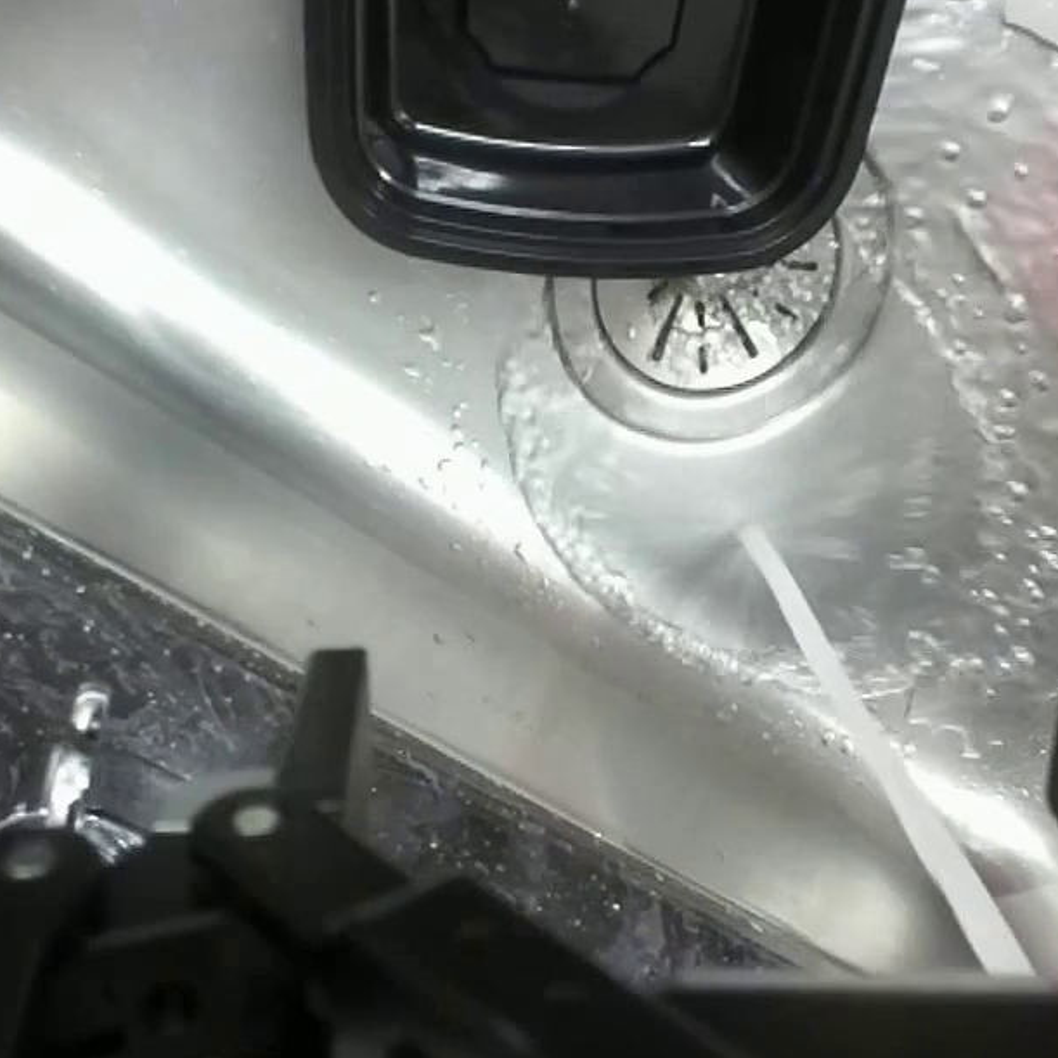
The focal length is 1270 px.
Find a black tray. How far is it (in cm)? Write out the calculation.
Pixel: (599, 71)
Opposite edges: (310, 95), (875, 95)
Apparent size = 875 - 310 = 565 px
Physical size: about 14.7 cm
Depth = focal length * physical size / apparent size = 1270 * 14.7 / 565 = 33.0 cm
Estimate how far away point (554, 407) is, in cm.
42.2
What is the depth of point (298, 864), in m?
0.109
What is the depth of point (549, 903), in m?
0.332
